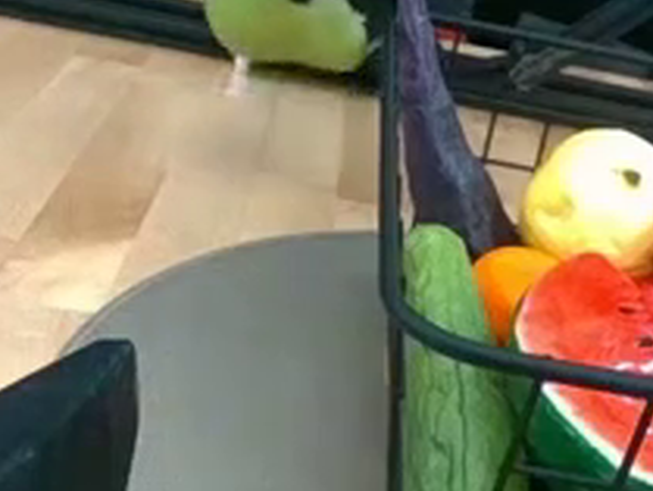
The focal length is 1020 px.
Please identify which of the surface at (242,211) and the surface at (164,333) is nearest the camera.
the surface at (164,333)

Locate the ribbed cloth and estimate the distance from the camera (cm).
I'd need a view that shows the ribbed cloth, and this one doesn't.

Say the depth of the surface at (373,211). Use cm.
about 57.9 cm

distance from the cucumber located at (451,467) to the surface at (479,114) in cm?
about 49.3 cm

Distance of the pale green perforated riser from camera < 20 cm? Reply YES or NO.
This image doesn't seem to have a pale green perforated riser in it.

